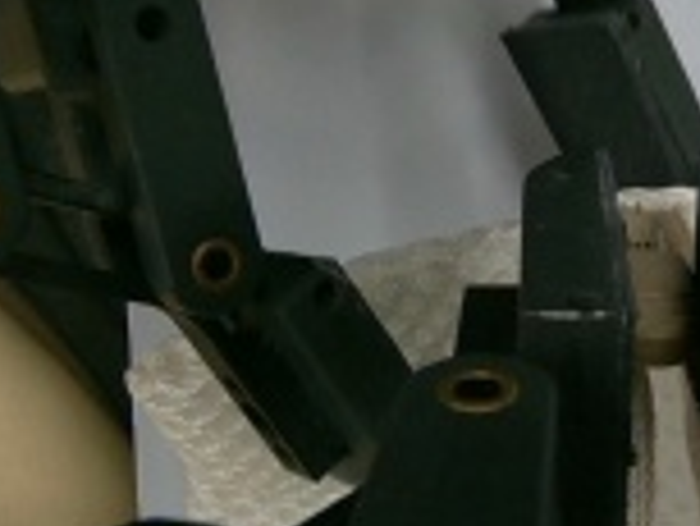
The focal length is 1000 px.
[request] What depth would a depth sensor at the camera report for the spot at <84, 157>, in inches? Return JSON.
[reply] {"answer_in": 4.5}
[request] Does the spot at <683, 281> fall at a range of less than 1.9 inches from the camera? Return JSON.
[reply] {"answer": false}
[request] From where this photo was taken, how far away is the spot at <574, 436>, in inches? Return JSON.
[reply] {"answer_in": 3.0}
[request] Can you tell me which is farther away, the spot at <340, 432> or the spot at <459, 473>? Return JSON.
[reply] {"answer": "spot at <340, 432>"}
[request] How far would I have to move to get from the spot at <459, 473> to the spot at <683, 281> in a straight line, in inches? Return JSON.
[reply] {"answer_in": 1.6}
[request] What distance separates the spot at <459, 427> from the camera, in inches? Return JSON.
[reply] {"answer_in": 2.6}
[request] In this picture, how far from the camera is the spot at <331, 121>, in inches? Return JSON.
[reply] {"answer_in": 7.6}
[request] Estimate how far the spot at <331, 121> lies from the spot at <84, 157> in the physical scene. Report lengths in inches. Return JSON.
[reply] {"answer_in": 3.3}
